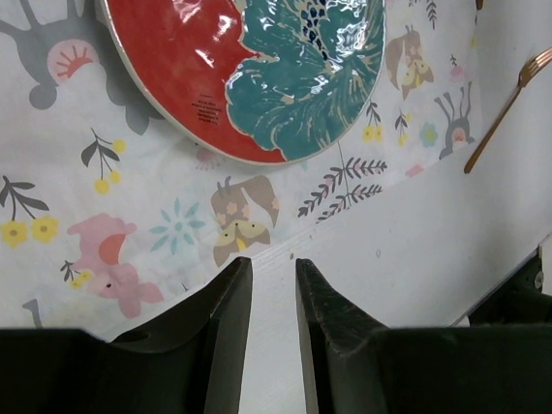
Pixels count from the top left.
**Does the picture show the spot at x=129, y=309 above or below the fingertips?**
below

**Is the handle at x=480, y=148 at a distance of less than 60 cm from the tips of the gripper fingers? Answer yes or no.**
yes

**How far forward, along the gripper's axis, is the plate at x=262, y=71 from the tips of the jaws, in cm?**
17.0

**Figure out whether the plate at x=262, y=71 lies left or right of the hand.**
left

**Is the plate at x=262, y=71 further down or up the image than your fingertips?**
up

